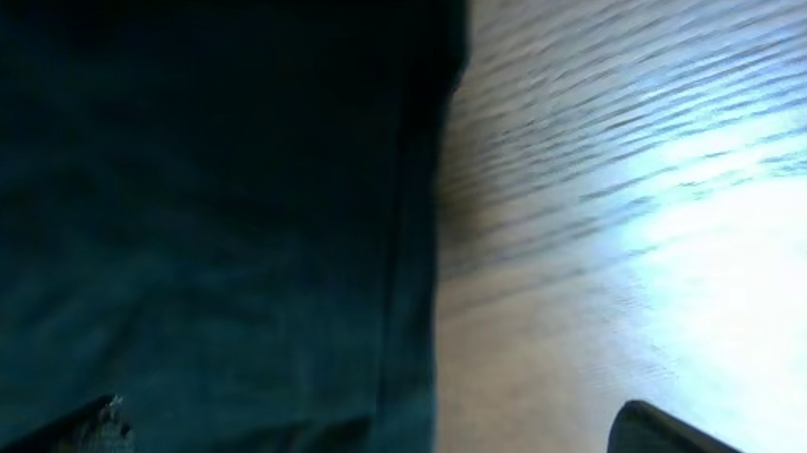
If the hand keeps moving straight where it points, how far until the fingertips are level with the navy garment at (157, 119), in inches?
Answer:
About 1.5 in
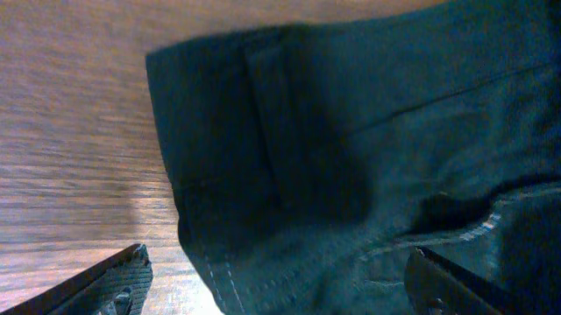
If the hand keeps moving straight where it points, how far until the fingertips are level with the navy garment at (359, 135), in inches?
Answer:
About 2.4 in
